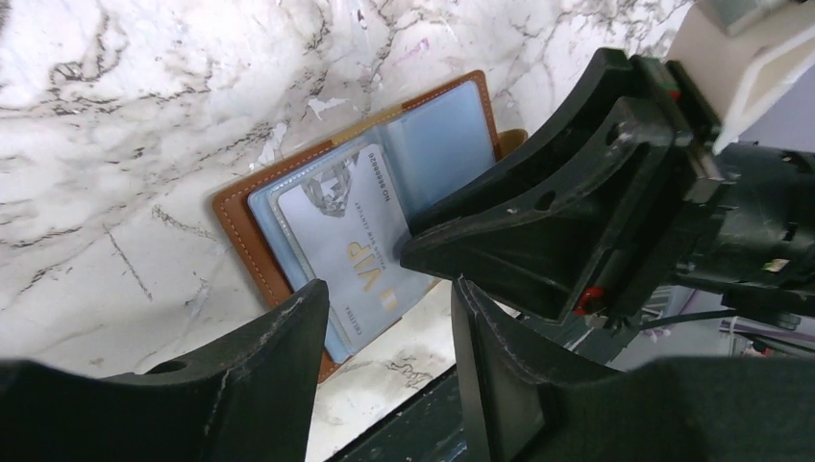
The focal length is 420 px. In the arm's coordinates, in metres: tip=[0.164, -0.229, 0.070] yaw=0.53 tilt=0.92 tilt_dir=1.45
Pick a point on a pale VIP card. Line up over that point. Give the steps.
Pale VIP card: pixel (340, 211)
Where the gripper would land: (325, 262)
Offset right in the image ≈ 0.009 m
Offset up in the image ≈ 0.023 m
Image right, in the arm's axes = (cos(yaw), sin(yaw)) = (cos(0.53), sin(0.53)) = (0.863, 0.506)
Image up, in the arm's axes = (-sin(yaw), cos(yaw)) = (-0.506, 0.863)
Move = offset right × image right + offset up × image up = 0.009 × (0.863, 0.506) + 0.023 × (-0.506, 0.863) = (-0.004, 0.024) m
Target = tip + move = (0.164, -0.229) + (-0.004, 0.024) = (0.160, -0.205) m
Length of the move = √((-0.004)² + 0.024²) = 0.024 m
Lined up before moving (within 0.02 m)? 0.024 ≥ 0.02, so no
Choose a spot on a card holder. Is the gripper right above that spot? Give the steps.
Card holder: pixel (403, 127)
Where the gripper would land: (325, 262)
Offset right in the image ≈ 0.045 m
Offset up in the image ≈ 0.061 m
Image right, in the arm's axes = (cos(yaw), sin(yaw)) = (cos(0.53), sin(0.53)) = (0.863, 0.506)
Image up, in the arm's axes = (-sin(yaw), cos(yaw)) = (-0.506, 0.863)
Move = offset right × image right + offset up × image up = 0.045 × (0.863, 0.506) + 0.061 × (-0.506, 0.863) = (0.008, 0.075) m
Target = tip + move = (0.164, -0.229) + (0.008, 0.075) = (0.172, -0.154) m
Length of the move = √(0.008² + 0.075²) = 0.075 m
Lined up (within 0.02 m)? 0.075 ≥ 0.02, so no
